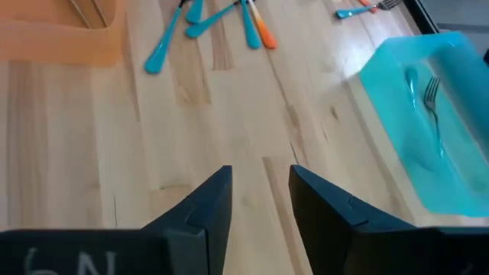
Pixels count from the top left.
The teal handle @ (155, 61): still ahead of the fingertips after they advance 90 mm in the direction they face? yes
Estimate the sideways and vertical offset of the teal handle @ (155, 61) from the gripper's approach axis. It's 4.7 in left and 1.3 in up in the gripper's frame.
